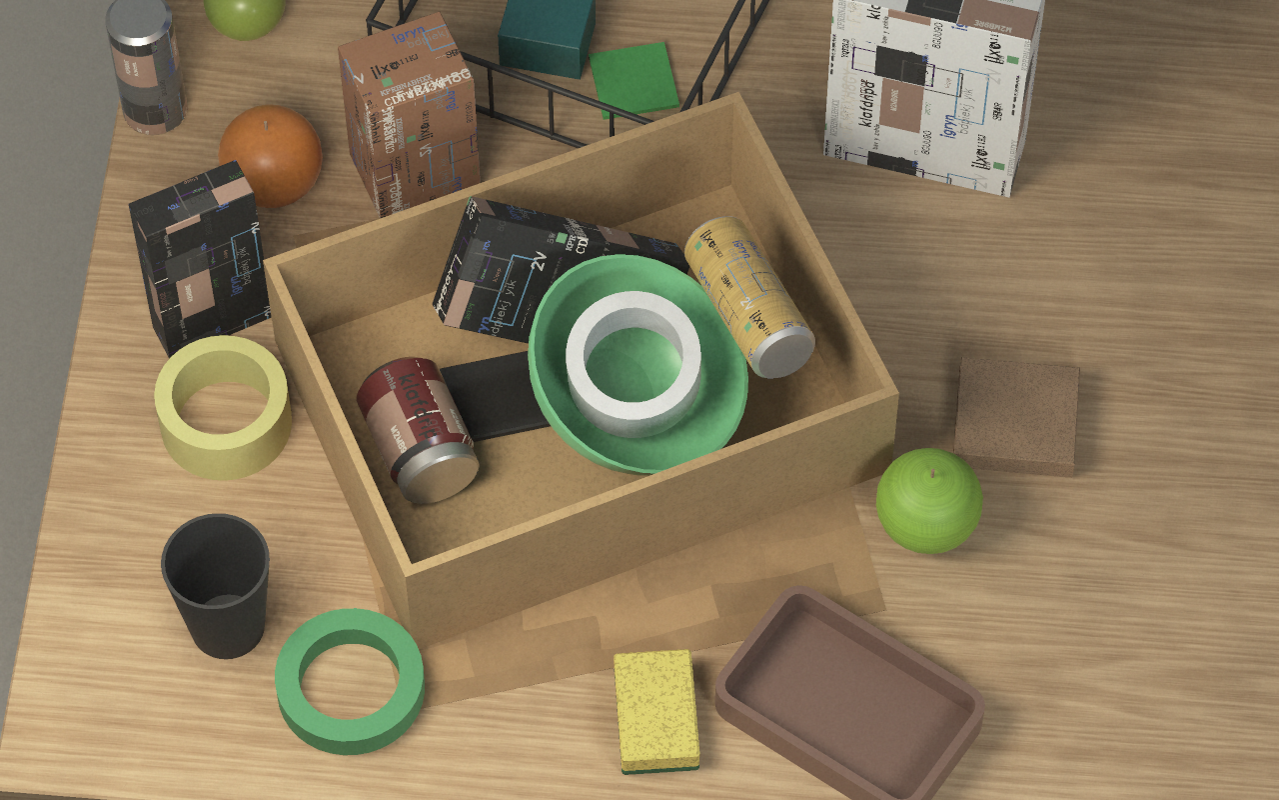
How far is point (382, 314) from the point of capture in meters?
3.291

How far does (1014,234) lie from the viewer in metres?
3.332

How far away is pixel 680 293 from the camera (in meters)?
3.198

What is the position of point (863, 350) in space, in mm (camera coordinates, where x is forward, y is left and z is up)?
(3139, -170, 38)

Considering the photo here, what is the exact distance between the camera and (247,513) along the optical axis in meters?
3.203

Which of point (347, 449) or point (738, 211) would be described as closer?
point (347, 449)

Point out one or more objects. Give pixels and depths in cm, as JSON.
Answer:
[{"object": "box", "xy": [201, 257], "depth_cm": 317.5}, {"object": "bowl", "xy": [637, 366], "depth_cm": 321.2}]

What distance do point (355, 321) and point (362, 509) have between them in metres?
0.211

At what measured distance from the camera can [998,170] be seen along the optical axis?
3320 mm

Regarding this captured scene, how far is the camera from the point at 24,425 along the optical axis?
4190 mm

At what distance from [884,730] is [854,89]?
52.5 centimetres

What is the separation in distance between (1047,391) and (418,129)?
21.06 inches

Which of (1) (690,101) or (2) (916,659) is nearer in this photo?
(2) (916,659)

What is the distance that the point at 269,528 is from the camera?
3.196m

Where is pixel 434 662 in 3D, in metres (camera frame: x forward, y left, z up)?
(3.136, 0.156, -0.199)

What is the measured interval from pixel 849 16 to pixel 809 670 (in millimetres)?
507

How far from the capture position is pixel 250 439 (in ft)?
10.436
